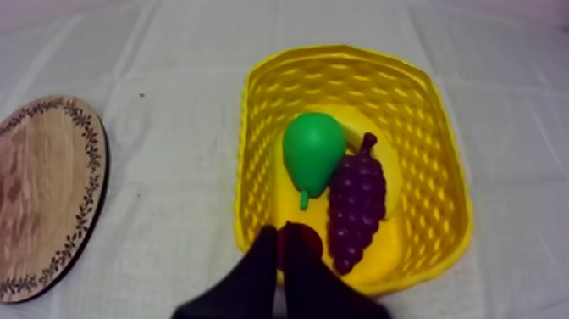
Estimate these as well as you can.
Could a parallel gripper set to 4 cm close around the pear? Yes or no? No.
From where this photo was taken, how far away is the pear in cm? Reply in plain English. The depth at the pear is 30.6 cm.
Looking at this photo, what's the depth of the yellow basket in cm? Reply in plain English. From the viewpoint of this photo, the yellow basket is 31.5 cm away.
